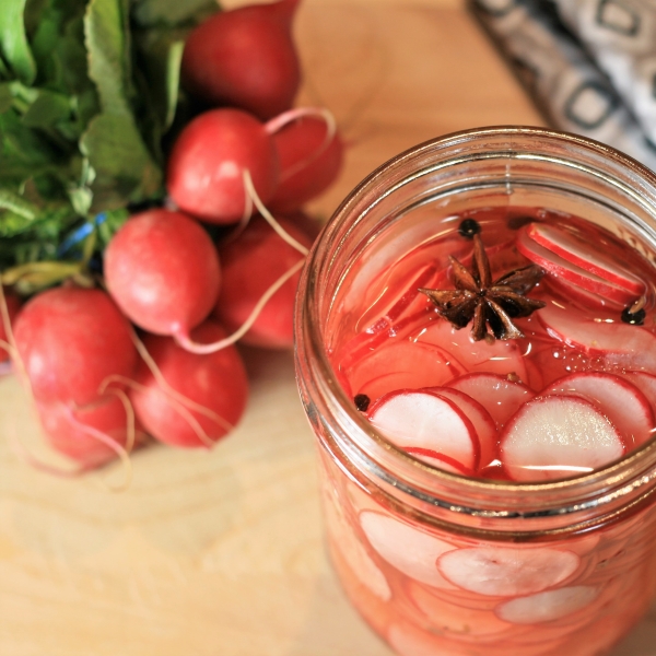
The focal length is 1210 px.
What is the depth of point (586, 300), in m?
0.261
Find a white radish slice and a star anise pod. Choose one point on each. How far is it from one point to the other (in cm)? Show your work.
White radish slice: at (507, 569), depth ≈ 23.7 cm
Star anise pod: at (487, 296), depth ≈ 25.6 cm
Difference in the image plane ≈ 5.4 cm
Depth difference = 25.6 - 23.7 = 1.9 cm
Total distance = sqrt(difference in the image plane^2 + depth difference^2) = sqrt(5.4^2 + 1.9^2) = 5.7 cm
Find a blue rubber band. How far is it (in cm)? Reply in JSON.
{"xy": [81, 233], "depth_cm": 32.4}
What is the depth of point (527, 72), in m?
0.374
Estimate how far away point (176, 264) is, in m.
0.301
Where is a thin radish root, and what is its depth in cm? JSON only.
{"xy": [244, 326], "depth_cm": 31.8}
